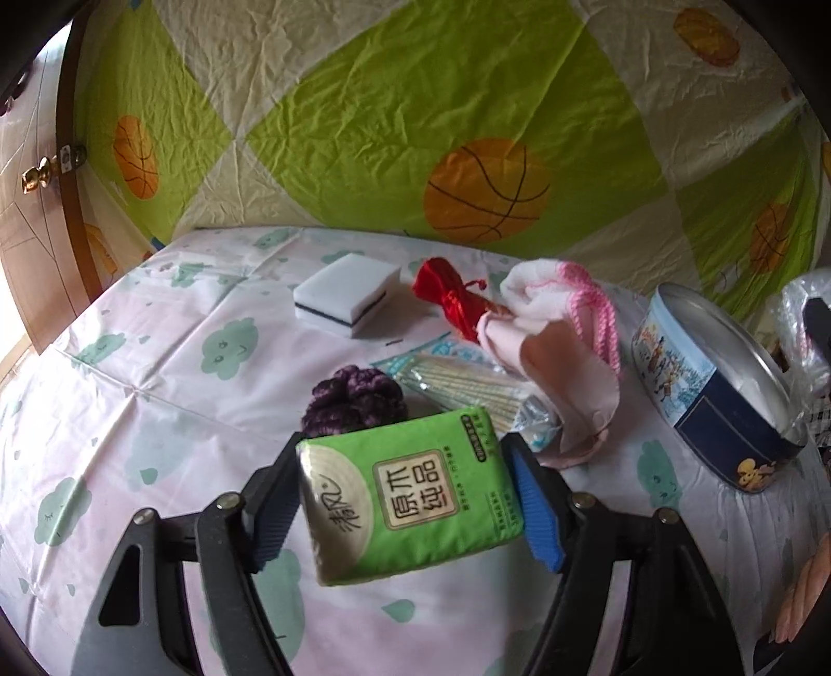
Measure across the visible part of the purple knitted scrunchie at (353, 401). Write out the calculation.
Actual size ~ 5.1 cm
Edges: (307, 406), (401, 389)
Size in pixels = sqrt((401 - 307)**2 + (406 - 389)**2) = 96 px
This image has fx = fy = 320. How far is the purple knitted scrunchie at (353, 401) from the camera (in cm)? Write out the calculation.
Depth = focal length * actual size / size in pixels = 320 * 5.1 / 96 = 17.0 cm
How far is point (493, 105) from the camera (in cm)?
25.0
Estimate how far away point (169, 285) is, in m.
0.28
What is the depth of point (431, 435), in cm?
10.2
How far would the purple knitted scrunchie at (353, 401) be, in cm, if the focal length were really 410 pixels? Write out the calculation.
Depth = focal length * actual size / size in pixels = 410 * 5.1 / 96 = 21.8 cm
